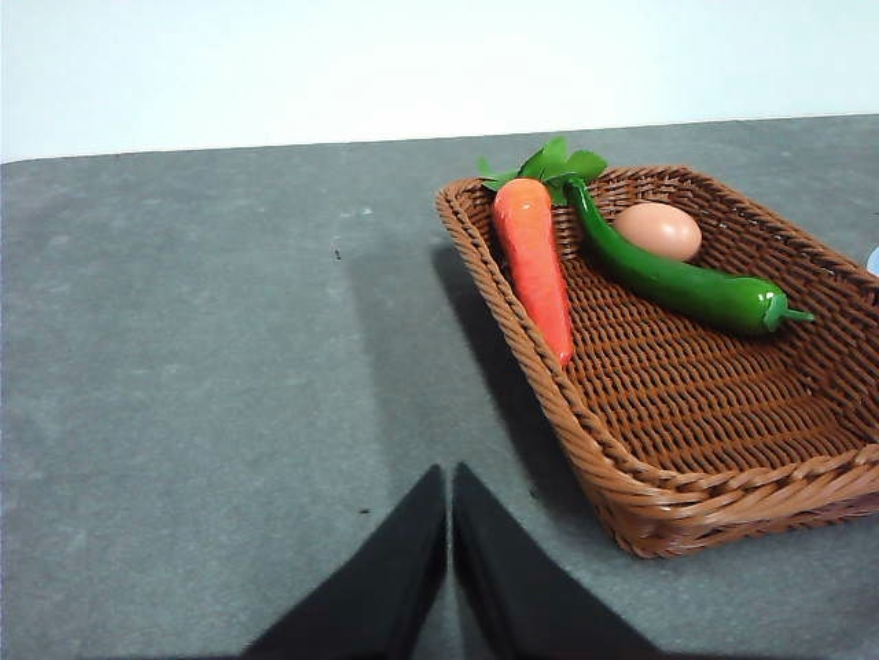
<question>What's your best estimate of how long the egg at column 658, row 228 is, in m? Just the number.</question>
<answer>0.054</answer>
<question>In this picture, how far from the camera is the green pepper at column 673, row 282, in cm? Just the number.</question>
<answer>37.2</answer>
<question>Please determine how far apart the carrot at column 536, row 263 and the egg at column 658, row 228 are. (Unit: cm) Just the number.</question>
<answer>10.2</answer>
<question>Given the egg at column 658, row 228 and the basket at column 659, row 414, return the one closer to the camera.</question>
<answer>basket</answer>
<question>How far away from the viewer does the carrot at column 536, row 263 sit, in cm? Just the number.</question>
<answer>35.9</answer>
